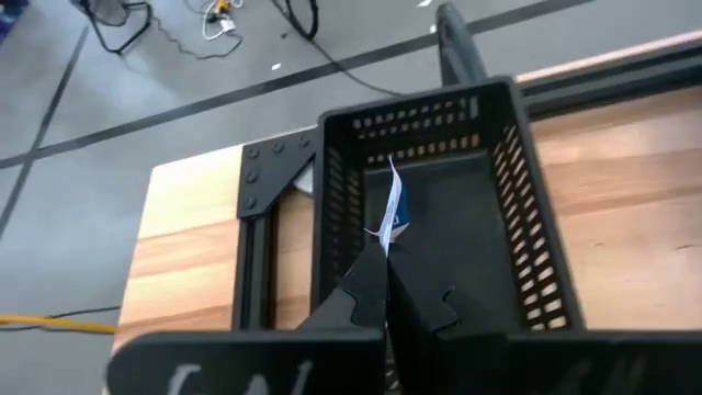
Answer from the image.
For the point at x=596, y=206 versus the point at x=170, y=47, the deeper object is the point at x=170, y=47.
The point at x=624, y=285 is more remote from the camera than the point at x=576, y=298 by 4 centimeters.
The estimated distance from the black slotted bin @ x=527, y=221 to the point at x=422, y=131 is 8 centimeters.
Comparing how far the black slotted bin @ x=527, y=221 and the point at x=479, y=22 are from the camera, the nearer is the black slotted bin @ x=527, y=221.
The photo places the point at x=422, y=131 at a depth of 22 centimeters.
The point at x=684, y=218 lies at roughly 18 centimeters from the camera.
